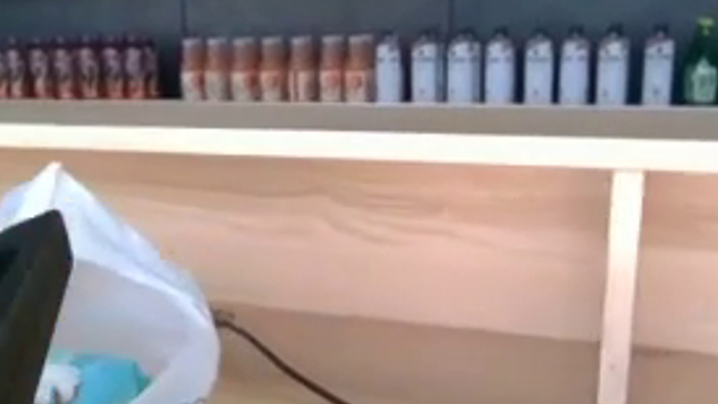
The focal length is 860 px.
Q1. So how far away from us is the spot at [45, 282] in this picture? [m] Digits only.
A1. 0.113

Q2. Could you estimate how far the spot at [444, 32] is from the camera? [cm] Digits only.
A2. 199.2

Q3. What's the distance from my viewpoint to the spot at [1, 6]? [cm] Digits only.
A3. 232.7

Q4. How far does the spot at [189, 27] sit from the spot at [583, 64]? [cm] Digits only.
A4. 97.3

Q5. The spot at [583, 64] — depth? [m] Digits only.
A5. 1.790

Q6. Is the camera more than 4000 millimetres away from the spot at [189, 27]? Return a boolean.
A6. False

